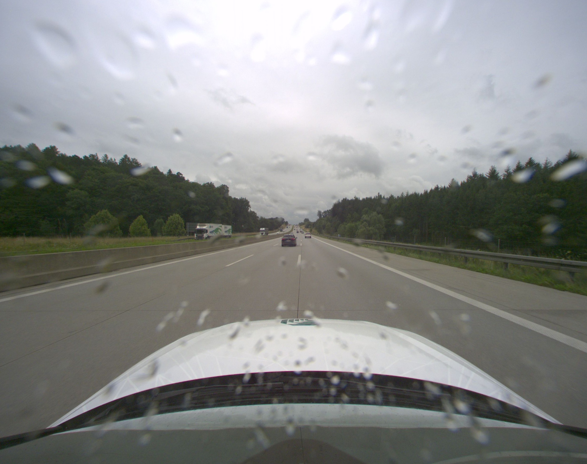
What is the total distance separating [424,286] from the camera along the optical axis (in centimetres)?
629

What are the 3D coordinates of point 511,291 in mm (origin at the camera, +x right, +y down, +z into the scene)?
(5470, 1485, 5658)

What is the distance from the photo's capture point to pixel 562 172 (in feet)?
243

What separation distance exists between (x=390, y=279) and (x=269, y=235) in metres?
55.2

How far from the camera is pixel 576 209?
5620cm

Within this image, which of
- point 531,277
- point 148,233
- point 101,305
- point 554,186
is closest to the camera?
point 101,305

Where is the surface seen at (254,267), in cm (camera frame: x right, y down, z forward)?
(-178, 161, 1047)

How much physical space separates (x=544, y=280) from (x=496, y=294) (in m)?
2.28

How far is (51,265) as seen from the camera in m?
8.02

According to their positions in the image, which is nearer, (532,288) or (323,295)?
(323,295)

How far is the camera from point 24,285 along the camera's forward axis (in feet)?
23.5

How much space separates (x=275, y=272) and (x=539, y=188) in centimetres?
8863

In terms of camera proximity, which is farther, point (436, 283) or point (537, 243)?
point (537, 243)

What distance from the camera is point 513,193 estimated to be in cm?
6338

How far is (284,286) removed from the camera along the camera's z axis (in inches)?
259

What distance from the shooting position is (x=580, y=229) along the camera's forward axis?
5388 centimetres

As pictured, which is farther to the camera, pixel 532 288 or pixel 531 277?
pixel 531 277

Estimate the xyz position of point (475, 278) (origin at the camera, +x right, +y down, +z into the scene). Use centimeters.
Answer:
(584, 147, 726)

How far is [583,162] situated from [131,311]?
377 ft

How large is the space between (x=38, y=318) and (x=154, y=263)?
8.62m

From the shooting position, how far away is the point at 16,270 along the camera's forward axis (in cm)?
707

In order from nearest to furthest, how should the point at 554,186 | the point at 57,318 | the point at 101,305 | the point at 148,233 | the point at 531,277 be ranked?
the point at 57,318 → the point at 101,305 → the point at 531,277 → the point at 148,233 → the point at 554,186

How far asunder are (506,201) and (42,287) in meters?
90.8
